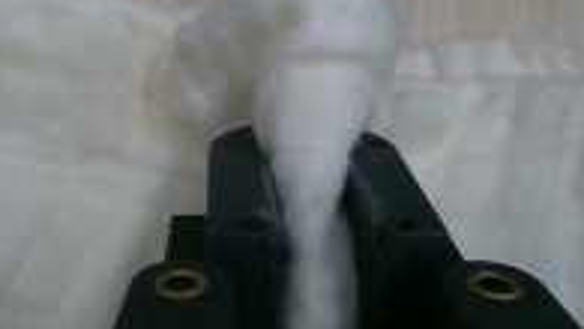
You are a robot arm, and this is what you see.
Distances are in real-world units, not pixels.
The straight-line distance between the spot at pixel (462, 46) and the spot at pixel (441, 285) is 6.7 cm.
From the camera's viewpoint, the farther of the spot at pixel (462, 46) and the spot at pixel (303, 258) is the spot at pixel (462, 46).
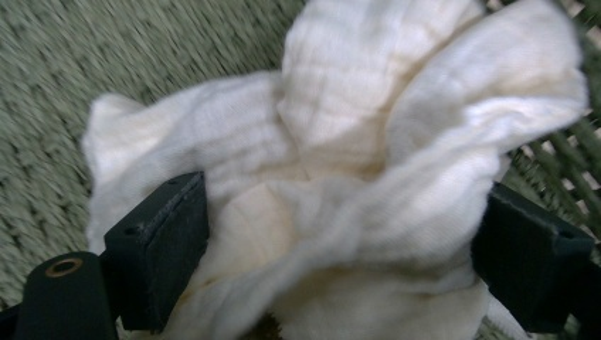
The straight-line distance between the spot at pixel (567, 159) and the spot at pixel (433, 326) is 8.4 cm.
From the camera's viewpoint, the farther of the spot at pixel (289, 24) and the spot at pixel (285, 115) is the spot at pixel (289, 24).
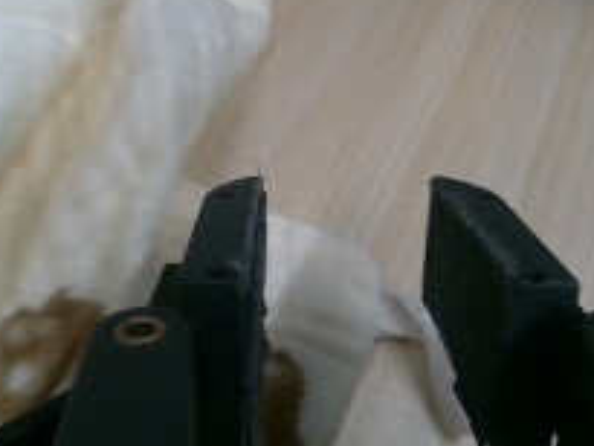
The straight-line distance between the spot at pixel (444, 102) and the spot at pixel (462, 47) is 2.4 cm.
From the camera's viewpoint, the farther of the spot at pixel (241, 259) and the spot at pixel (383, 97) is the spot at pixel (383, 97).
